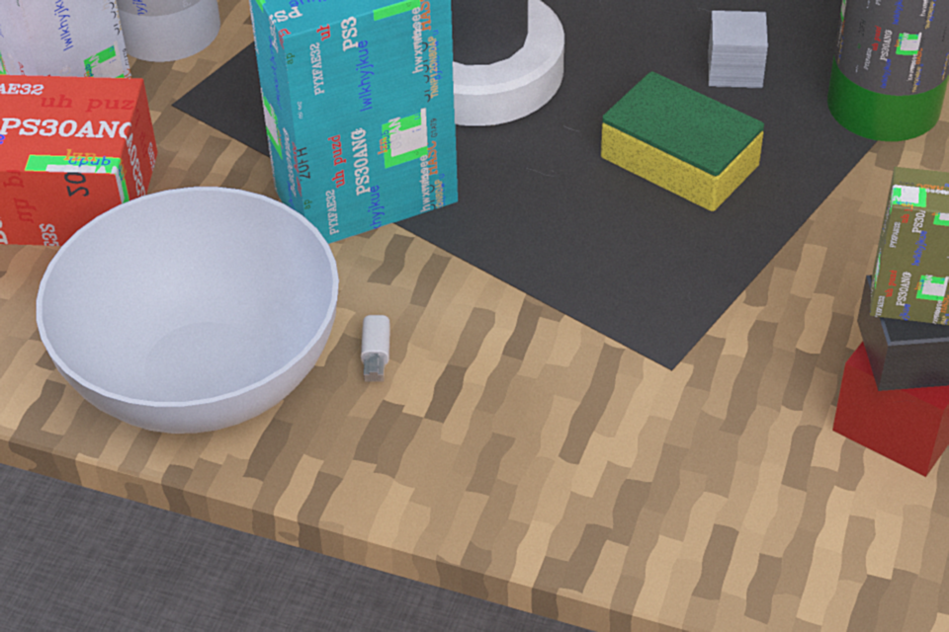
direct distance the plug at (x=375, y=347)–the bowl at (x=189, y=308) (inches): 4.8
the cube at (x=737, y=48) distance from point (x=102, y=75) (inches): 16.8
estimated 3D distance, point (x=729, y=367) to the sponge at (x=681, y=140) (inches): 6.4
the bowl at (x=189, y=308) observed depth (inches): 44.1
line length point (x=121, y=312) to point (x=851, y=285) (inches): 17.5
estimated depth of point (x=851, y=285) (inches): 44.5
